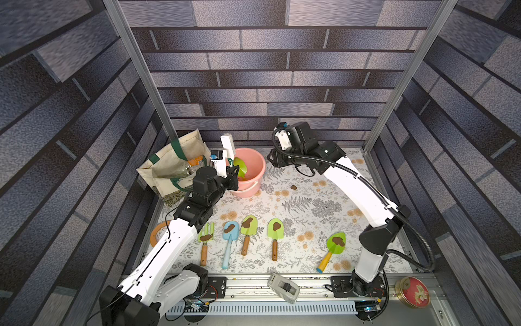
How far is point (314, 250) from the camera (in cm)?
84.8
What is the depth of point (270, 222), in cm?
92.2
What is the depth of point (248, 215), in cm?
95.0
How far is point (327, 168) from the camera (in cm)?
50.2
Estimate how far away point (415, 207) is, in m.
0.873
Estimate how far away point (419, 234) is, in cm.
40.6
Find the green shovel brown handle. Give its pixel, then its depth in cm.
(275, 227), 90.9 cm
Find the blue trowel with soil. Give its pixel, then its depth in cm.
(231, 230), 89.4 cm
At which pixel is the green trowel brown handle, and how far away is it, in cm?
(249, 226), 91.1 cm
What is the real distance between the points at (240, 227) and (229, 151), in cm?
40.0
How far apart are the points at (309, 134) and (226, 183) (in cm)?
30.5
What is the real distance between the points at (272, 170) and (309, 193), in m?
0.238
